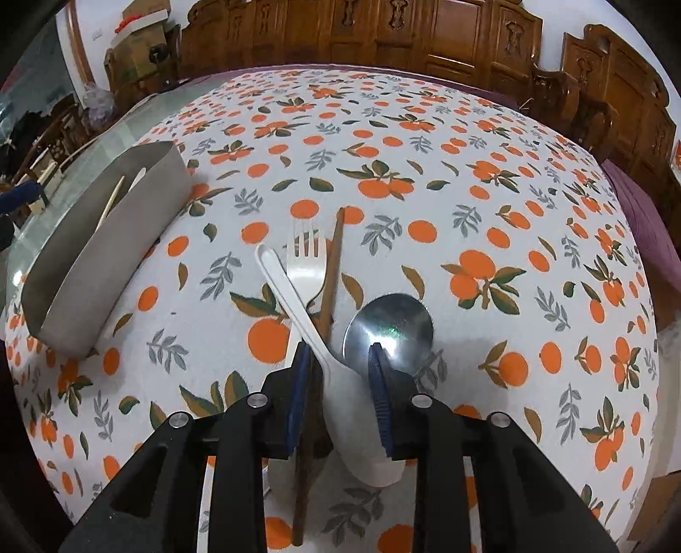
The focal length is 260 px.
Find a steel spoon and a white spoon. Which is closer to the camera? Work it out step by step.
Steel spoon: pixel (390, 325), depth ~ 12.1 cm
White spoon: pixel (297, 306), depth ~ 14.2 cm
Depths: 12.1 < 14.2
Answer: steel spoon
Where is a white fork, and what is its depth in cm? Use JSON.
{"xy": [305, 264], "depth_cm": 16.3}
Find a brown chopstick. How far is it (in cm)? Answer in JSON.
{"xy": [332, 272], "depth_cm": 16.0}
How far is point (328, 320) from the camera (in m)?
0.144
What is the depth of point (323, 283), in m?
0.156
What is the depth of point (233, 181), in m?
0.215
